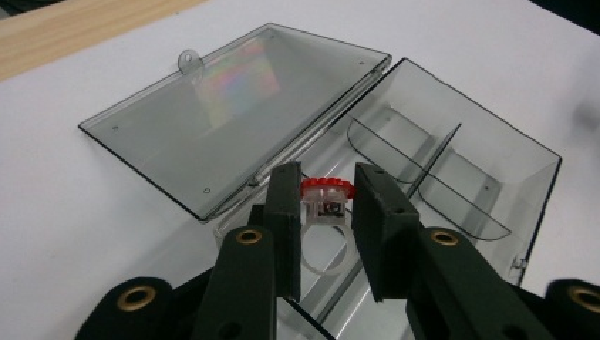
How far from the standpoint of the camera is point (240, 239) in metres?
0.071

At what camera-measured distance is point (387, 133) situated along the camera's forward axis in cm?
24.0

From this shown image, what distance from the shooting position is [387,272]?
78mm

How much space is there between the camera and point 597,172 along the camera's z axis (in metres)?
0.260

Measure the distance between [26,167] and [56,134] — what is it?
0.026 metres

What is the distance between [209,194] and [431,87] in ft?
0.559

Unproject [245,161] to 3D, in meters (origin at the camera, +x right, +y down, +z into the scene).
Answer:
(-0.036, -0.006, 0.205)

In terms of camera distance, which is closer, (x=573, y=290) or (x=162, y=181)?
(x=573, y=290)

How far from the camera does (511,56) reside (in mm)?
331

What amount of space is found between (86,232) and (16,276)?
3.3 centimetres

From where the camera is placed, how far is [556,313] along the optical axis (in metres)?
0.056

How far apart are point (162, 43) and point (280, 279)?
9.51 inches

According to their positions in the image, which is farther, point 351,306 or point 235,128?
point 235,128

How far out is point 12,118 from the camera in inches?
7.60

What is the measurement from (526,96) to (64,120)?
39.0 cm

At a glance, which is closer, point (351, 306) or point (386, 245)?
point (386, 245)

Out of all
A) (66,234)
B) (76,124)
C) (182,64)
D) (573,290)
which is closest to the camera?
(573,290)

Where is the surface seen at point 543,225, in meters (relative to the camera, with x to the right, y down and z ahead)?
(0.177, 0.040, 0.223)

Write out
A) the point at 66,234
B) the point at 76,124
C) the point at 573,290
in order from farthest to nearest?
the point at 76,124
the point at 66,234
the point at 573,290

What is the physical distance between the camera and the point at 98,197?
0.580ft

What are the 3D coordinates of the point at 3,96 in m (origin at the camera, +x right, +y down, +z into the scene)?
(-0.194, -0.048, 0.200)

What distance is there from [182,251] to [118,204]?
4.7cm

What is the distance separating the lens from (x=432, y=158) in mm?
216
